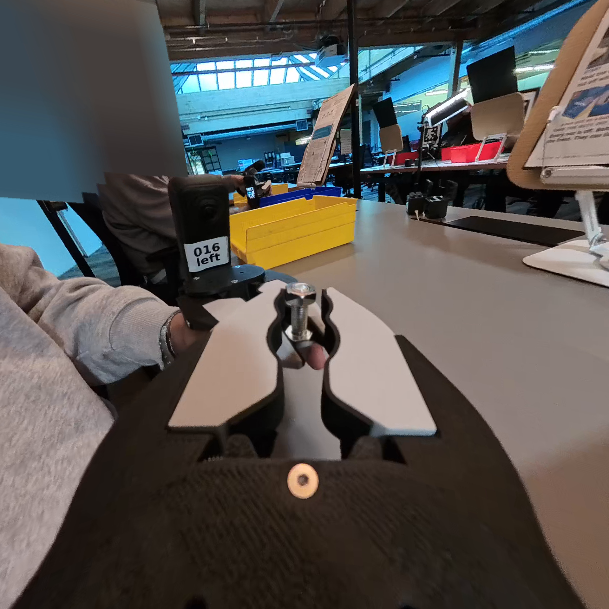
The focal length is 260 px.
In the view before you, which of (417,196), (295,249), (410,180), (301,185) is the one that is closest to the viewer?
(295,249)

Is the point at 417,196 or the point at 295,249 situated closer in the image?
the point at 295,249

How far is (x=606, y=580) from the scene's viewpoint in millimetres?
129

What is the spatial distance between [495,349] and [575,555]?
0.174m

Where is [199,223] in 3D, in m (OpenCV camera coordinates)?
(-0.088, -0.068, 0.215)

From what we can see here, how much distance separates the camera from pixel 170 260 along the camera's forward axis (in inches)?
38.63

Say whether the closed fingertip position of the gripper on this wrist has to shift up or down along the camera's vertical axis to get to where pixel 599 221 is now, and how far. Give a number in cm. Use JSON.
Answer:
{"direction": "up", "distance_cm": 48.9}

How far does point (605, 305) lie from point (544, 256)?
0.504ft

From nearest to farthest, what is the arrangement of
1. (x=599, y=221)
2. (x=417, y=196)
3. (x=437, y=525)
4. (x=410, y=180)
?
(x=437, y=525) < (x=417, y=196) < (x=599, y=221) < (x=410, y=180)

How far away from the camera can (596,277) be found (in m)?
0.355

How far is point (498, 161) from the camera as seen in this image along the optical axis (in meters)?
1.687

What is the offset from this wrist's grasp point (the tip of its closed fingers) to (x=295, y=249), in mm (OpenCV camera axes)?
(-21, -117, 425)

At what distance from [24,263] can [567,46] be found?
2.465 ft

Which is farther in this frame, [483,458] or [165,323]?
[165,323]

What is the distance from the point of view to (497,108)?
159.9 cm

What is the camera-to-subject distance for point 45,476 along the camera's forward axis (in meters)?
0.198

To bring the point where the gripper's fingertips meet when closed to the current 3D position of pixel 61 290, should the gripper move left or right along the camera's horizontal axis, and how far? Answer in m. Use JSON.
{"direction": "left", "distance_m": 0.296}

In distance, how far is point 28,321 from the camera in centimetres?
25.5

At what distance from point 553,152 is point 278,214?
580 millimetres

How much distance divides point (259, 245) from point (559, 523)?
511mm

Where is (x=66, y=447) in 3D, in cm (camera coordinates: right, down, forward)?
(-20.5, 12.3, 22.0)

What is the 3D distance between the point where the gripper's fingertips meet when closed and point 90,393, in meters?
0.271

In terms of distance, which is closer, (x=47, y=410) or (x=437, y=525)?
(x=437, y=525)

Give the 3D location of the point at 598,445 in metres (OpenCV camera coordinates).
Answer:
(0.209, 0.100, 0.181)

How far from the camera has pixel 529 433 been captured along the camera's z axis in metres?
0.196

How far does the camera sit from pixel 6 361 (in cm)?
22.7

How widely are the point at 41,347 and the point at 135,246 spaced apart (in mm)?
822
